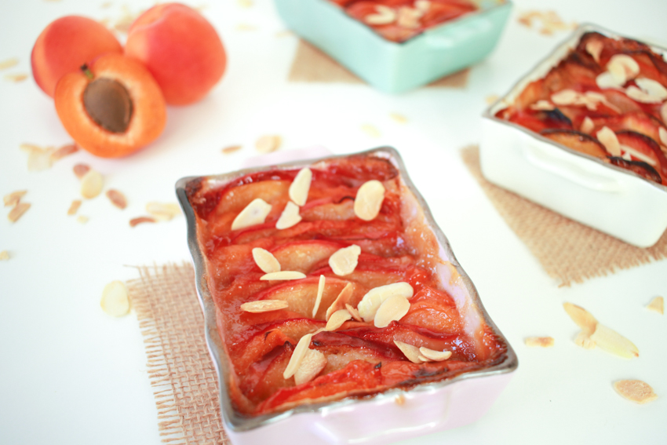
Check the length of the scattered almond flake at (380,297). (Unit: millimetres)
19mm
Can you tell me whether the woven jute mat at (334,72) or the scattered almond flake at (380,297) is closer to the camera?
the scattered almond flake
